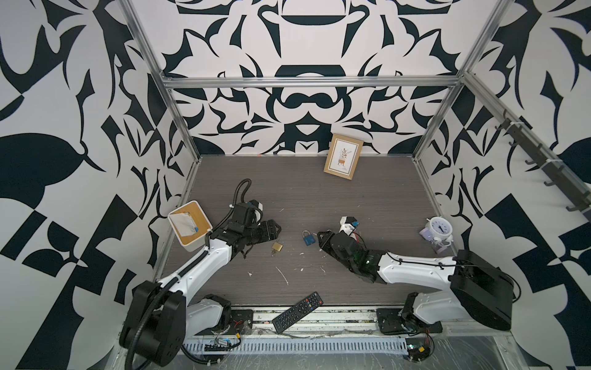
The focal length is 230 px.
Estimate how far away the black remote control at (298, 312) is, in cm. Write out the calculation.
Opposite edges: (275, 327), (321, 296)
True size ≈ 17.6 cm
Size in the image = sqrt((321 - 275)^2 + (327 - 296)^2) = 55 px
Distance = focal length * true size / size in the image = 230 * 17.6 / 55 = 73.6 cm
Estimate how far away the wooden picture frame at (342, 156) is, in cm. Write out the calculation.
Opposite edges: (336, 174), (348, 137)
True size ≈ 18.7 cm
Size in the image = sqrt((348 - 336)^2 + (174 - 137)^2) = 39 px
Distance = focal length * true size / size in the image = 230 * 18.7 / 39 = 110.3 cm
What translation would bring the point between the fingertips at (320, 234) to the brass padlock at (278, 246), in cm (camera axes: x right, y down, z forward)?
-16.3, 6.1, 6.0
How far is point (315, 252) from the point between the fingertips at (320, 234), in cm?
9.5
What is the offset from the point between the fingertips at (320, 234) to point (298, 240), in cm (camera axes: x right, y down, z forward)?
-8.1, 4.0, 7.1
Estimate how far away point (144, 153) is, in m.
0.866
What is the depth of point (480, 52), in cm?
85.8
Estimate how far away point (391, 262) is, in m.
0.583
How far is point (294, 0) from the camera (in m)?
0.758
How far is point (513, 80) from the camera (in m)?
0.735
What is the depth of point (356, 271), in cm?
64.3
